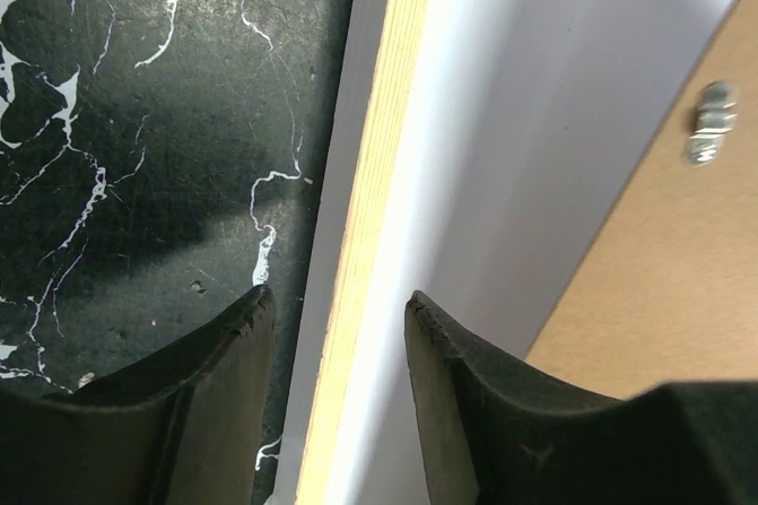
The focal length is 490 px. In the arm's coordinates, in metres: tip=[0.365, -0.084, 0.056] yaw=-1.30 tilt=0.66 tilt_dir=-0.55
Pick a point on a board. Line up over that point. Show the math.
Board: pixel (690, 255)
Spot straight below the gripper: (285, 245)
Gap right in the picture ~ 0.096 m
Gap up in the picture ~ 0.012 m (as if seen from straight overhead; perspective puts the point's pixel below the landing spot)
Picture right, in the arm's axes = (cos(yaw), sin(yaw)) = (cos(-1.30), sin(-1.30)) = (0.267, -0.964)
Picture up, in the arm's axes = (-sin(yaw), cos(yaw)) = (0.964, 0.267)
Move = gap right * picture right + gap up * picture up = 0.096 * (0.267, -0.964) + 0.012 * (0.964, 0.267) = (0.037, -0.089) m
Goal = tip + move = (0.365, -0.084) + (0.037, -0.089) = (0.402, -0.173) m
Length of the move = sqrt(0.037**2 + (-0.089)**2) = 0.096 m
Already lined up (within 0.02 m)? 0.096 >= 0.02, so no
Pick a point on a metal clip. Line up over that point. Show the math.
Metal clip: pixel (712, 123)
Spot straight below the gripper: (285, 245)
Gap right in the picture ~ 0.095 m
Gap up in the picture ~ 0.051 m
Picture right, in the arm's axes = (cos(yaw), sin(yaw)) = (cos(-1.30), sin(-1.30)) = (0.267, -0.964)
Picture up, in the arm's axes = (-sin(yaw), cos(yaw)) = (0.964, 0.267)
Move = gap right * picture right + gap up * picture up = 0.095 * (0.267, -0.964) + 0.051 * (0.964, 0.267) = (0.075, -0.078) m
Goal = tip + move = (0.365, -0.084) + (0.075, -0.078) = (0.440, -0.162) m
Length of the move = sqrt(0.075**2 + (-0.078)**2) = 0.108 m
Already lined up (within 0.02 m)? 0.108 >= 0.02, so no
